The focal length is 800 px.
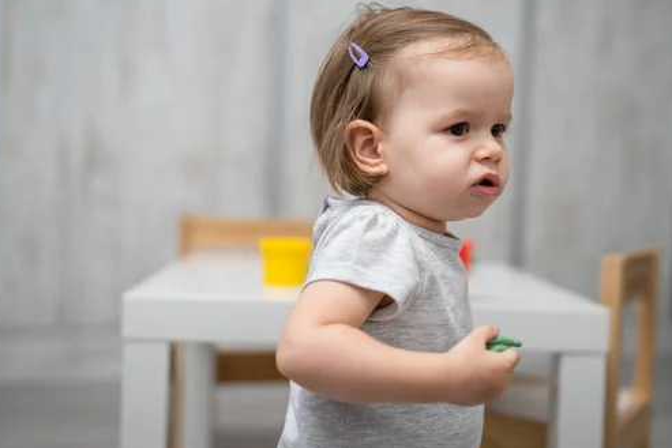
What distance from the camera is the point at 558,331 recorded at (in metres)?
1.02

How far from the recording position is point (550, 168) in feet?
10.0

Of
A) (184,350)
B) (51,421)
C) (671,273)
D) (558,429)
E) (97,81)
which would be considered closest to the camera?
(558,429)

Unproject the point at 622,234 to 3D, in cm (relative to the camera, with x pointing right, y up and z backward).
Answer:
(113, -4, -314)

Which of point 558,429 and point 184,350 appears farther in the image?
point 184,350

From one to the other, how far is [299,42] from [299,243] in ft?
6.09

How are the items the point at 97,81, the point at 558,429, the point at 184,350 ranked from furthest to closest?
the point at 97,81 → the point at 184,350 → the point at 558,429

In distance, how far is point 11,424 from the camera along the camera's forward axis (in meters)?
2.21

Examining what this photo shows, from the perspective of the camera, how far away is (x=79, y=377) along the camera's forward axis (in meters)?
2.74

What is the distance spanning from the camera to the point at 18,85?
2669mm

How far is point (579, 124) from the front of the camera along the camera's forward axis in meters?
3.08

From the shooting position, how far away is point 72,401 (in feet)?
8.12

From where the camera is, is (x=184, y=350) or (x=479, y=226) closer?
(x=184, y=350)

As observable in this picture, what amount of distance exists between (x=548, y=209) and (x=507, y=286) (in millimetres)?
1901

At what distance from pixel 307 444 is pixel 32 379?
2210mm

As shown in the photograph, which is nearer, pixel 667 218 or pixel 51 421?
pixel 51 421

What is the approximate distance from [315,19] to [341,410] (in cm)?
233

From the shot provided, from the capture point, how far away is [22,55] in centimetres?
267

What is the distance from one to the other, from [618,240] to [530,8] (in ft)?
3.17

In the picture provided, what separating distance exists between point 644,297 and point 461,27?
2.53 ft

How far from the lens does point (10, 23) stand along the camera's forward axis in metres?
2.66

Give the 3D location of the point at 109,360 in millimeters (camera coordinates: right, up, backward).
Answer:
(-771, -465, -2755)

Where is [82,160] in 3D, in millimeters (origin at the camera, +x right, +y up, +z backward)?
(-858, 217, -2731)
